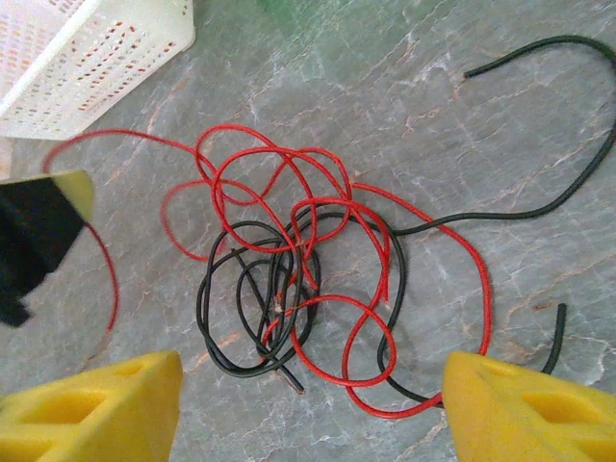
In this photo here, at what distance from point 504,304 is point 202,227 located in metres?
0.242

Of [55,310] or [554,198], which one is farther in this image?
[55,310]

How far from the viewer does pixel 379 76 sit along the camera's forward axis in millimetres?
246

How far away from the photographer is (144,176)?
15.70 inches

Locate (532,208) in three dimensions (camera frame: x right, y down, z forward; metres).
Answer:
(0.108, -0.009, 0.182)

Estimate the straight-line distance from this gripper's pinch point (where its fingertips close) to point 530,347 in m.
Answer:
0.130

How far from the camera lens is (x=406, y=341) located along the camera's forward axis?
20.7cm

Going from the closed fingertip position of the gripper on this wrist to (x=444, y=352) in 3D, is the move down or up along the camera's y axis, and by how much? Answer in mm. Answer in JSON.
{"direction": "down", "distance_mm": 30}

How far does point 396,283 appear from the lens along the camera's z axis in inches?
8.53

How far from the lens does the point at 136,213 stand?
0.397 metres

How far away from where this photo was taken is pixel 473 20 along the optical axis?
215mm

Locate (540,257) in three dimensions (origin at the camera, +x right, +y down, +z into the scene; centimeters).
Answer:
(10.8, 1.4, 17.6)

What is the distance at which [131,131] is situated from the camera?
1.416ft

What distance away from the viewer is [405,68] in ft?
0.775

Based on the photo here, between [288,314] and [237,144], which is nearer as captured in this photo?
[288,314]

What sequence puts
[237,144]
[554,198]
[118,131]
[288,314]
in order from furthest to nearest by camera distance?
[118,131] → [237,144] → [288,314] → [554,198]

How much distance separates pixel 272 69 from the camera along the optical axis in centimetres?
30.8

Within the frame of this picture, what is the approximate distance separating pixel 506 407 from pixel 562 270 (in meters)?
0.133

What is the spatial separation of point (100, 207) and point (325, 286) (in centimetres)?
33.8

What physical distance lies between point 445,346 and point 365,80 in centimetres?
17.4

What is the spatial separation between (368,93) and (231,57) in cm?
16.1

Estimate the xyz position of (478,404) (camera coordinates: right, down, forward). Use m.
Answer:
(0.034, 0.036, 0.076)

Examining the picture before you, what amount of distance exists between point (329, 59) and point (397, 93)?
0.068 metres

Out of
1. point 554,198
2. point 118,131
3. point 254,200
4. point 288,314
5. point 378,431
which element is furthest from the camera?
point 118,131

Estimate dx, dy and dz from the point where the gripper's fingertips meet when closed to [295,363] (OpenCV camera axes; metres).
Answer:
(-0.012, 0.054, 0.155)

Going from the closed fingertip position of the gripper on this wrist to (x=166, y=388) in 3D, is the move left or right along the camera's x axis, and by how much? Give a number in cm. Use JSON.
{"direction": "left", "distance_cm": 3.3}

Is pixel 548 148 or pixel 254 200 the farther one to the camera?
pixel 254 200
